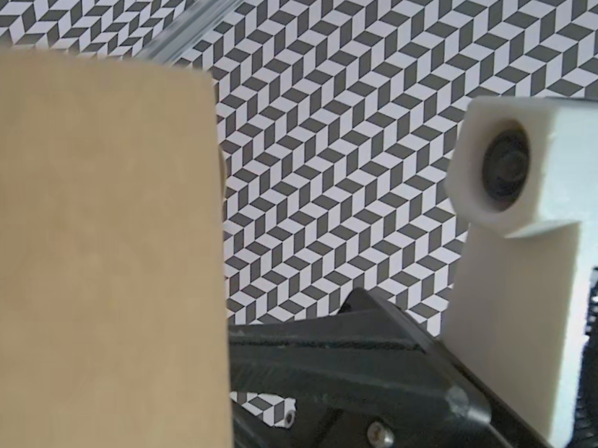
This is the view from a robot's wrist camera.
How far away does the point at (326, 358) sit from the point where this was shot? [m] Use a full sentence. The camera sees the point at (326, 358) at a depth of 0.138 m.
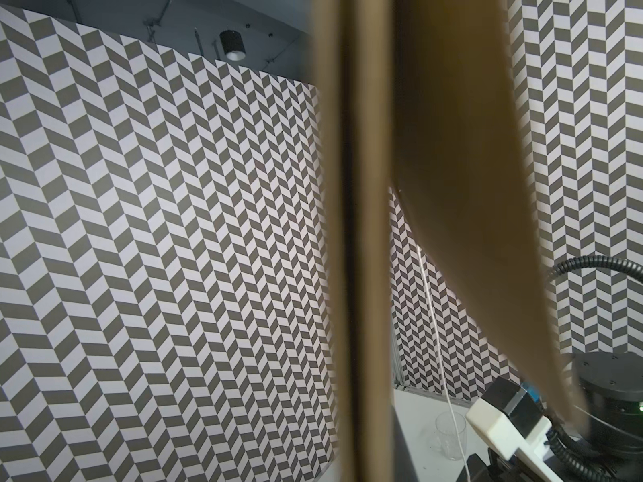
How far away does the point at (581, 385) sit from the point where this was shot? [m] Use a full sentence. The camera sees the point at (581, 385) at a depth of 0.199 m.
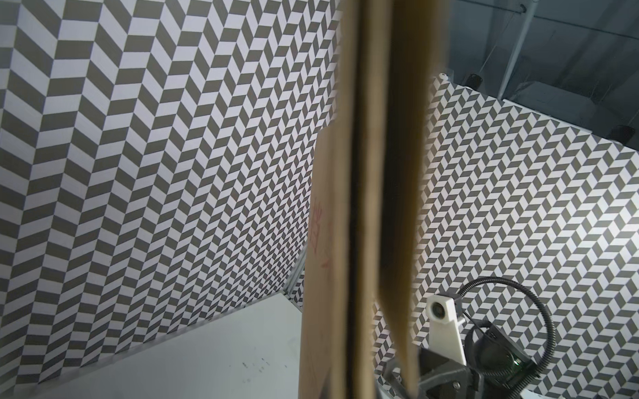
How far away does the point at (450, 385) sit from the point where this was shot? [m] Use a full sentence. The camera sees the point at (450, 385) at a depth of 0.247 m.
